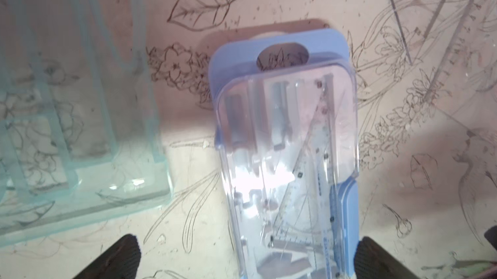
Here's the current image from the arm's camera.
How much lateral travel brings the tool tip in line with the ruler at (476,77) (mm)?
right 226 mm
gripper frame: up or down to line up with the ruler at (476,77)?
up
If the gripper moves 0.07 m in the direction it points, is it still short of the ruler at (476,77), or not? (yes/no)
yes
